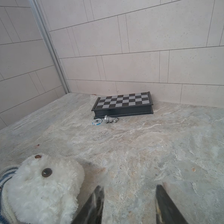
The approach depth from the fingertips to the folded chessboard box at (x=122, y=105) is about 16.6 inches.
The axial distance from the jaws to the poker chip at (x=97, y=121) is 15.4 inches.
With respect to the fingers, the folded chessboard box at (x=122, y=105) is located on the left.
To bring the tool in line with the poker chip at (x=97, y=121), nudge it left.
